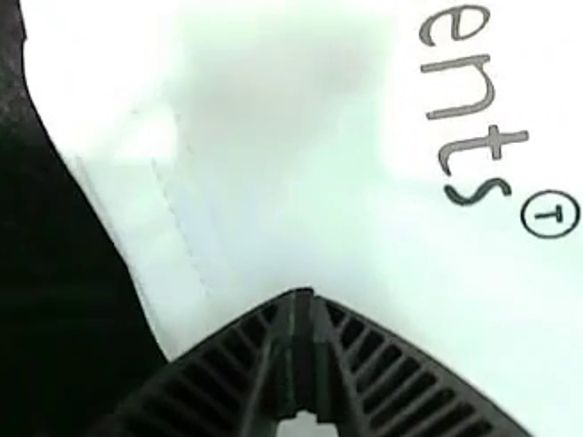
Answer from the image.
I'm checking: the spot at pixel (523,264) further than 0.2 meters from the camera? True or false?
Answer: False.
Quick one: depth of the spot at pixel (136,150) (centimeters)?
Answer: From the viewpoint of this photo, the spot at pixel (136,150) is 15.3 centimeters away.
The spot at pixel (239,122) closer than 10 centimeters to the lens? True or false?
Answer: False.
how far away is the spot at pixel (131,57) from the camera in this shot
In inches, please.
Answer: In camera coordinates, the spot at pixel (131,57) has a depth of 5.9 inches.
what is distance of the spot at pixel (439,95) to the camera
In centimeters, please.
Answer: In camera coordinates, the spot at pixel (439,95) has a depth of 14.8 centimeters.
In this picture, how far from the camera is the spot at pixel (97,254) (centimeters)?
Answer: The distance between the lens and the spot at pixel (97,254) is 17.5 centimeters.
